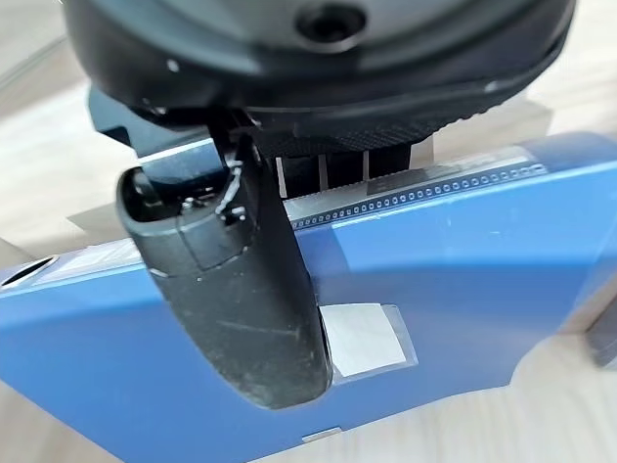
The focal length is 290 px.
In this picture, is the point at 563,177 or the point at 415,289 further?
the point at 415,289

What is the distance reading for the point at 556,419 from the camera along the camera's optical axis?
0.253 m

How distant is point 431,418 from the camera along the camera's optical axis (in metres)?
0.279

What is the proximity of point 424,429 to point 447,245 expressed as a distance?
26.6 centimetres

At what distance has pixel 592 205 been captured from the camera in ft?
0.289

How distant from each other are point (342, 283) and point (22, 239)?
0.245m

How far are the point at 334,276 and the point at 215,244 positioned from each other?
0.179ft

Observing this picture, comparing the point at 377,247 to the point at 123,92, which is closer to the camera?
the point at 123,92

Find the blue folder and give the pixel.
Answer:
(466, 280)

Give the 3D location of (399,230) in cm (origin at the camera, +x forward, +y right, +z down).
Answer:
(9.0, 2.8, 0.0)

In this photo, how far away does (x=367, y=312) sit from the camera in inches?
4.64

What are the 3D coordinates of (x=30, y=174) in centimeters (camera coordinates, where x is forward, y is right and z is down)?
(17.6, -16.4, -3.3)

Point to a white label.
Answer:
(364, 334)

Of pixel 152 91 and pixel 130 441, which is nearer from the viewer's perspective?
pixel 152 91

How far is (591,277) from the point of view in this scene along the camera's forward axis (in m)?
0.109

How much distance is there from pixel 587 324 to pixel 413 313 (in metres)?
0.244

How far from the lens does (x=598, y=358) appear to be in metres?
0.248

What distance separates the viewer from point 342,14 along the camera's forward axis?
1.63 inches

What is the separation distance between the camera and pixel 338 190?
0.100m
